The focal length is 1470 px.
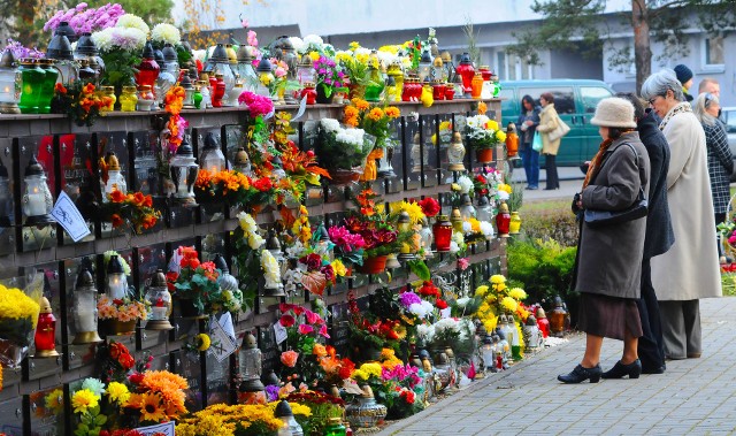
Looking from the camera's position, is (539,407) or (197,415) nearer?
(197,415)

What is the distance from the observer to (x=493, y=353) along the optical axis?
33.8 feet

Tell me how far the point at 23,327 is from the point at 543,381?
15.6ft

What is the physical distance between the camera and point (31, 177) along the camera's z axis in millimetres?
6211

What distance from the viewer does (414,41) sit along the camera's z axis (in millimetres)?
10797

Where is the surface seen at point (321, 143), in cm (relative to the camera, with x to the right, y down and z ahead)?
(-28, -45, 888)

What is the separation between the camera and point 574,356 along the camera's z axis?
426 inches

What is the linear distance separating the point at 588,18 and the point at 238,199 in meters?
28.3

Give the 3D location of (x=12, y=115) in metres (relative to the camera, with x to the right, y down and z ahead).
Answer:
(-1.48, -0.43, 6.14)

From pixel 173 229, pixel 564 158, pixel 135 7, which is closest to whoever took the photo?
pixel 173 229

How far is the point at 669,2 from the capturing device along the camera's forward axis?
34156mm

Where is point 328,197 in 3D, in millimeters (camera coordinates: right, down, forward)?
(-246, -128, 9125)

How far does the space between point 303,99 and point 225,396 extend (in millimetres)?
1781

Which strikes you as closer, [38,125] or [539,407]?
[38,125]

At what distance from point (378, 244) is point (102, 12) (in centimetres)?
244

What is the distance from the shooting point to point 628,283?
932 centimetres

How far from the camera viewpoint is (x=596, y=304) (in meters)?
9.42

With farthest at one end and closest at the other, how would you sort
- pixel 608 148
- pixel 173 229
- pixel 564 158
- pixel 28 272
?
pixel 564 158
pixel 608 148
pixel 173 229
pixel 28 272

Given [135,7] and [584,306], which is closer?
[584,306]

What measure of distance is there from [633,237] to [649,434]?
184cm

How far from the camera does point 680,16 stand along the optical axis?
113 feet

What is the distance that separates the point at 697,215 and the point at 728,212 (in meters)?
4.39

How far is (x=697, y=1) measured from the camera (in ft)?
110
